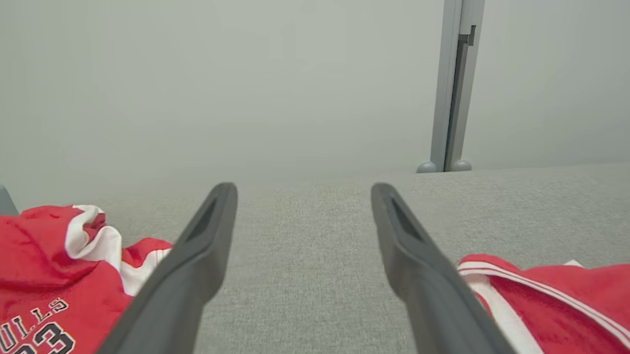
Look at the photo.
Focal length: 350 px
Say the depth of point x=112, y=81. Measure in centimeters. roughly 65.5 centimeters
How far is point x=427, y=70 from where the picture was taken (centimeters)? roughly 63.4 centimeters
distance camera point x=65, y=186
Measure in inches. roughly 30.2 inches
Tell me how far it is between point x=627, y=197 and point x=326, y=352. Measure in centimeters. roughly 34.3 centimeters
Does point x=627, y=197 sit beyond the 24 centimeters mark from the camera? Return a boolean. true
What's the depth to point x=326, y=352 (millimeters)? roughly 215 millimeters
